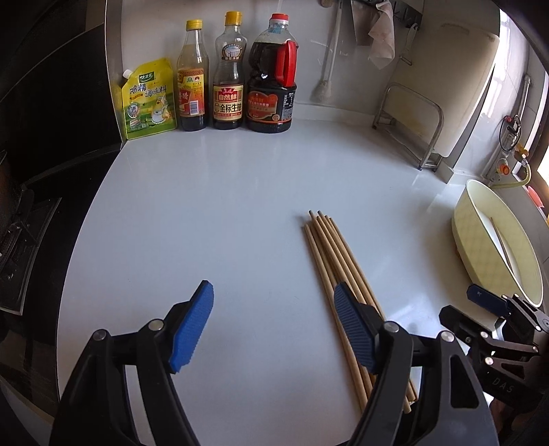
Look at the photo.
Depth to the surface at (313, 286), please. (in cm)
I'd say 19.7 cm.

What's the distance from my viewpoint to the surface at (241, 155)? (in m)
That's 0.333 m.

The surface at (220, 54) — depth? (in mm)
It's 274 mm away.

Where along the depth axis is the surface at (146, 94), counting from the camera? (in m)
0.319 m from the camera.

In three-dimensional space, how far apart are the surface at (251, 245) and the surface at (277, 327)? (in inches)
3.5 in or so.

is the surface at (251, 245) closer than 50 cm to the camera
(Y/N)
Y.

